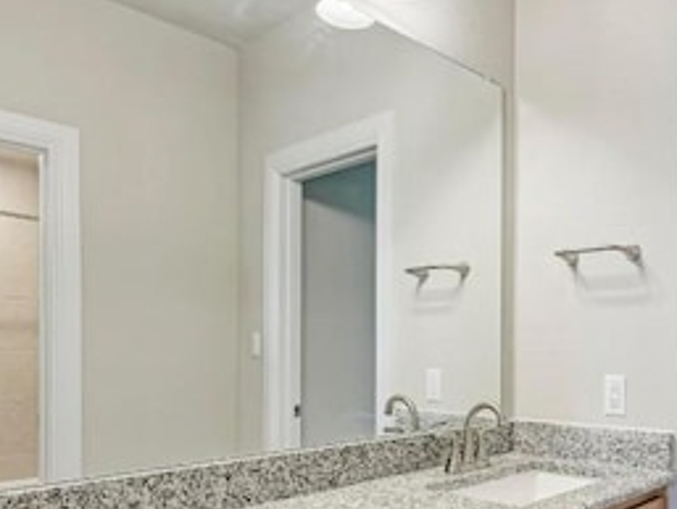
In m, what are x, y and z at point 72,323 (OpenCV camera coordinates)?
(-0.46, 0.14, 1.40)

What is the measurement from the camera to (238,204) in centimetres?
161

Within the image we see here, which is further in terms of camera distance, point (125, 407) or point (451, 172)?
point (451, 172)

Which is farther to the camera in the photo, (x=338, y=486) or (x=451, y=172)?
(x=451, y=172)

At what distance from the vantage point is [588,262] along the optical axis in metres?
1.81

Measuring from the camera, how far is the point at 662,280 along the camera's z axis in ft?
5.30

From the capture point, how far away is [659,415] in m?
1.58

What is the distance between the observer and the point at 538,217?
197cm

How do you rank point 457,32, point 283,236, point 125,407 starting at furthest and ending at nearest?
1. point 457,32
2. point 283,236
3. point 125,407

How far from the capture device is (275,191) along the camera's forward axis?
1.67 m

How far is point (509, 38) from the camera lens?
213 centimetres

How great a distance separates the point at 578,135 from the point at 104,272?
1256 millimetres

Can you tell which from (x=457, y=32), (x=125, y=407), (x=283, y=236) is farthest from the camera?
(x=457, y=32)

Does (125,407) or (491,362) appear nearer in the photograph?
(125,407)

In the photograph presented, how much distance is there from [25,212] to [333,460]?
0.78 m

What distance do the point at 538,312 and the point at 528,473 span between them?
1.60ft

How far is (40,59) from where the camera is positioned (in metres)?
1.41

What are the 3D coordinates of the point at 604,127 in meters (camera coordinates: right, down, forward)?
(0.75, -0.36, 1.82)

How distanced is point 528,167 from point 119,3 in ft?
3.63

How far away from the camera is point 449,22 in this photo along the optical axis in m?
1.98

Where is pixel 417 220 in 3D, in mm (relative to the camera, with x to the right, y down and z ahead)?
(238, -95, 1958)

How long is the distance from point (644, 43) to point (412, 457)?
4.18 feet

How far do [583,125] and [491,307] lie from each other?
0.59 m
